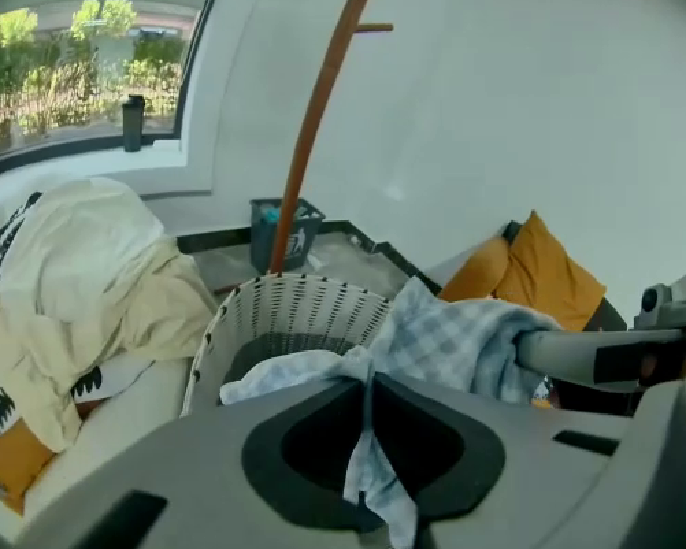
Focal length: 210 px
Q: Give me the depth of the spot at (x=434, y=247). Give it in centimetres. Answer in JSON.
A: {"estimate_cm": 111.0}
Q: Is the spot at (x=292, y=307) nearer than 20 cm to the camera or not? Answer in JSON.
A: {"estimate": false}
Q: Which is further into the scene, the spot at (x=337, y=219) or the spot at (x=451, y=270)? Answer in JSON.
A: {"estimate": "spot at (x=337, y=219)"}
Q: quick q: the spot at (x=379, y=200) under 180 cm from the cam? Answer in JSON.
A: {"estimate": true}
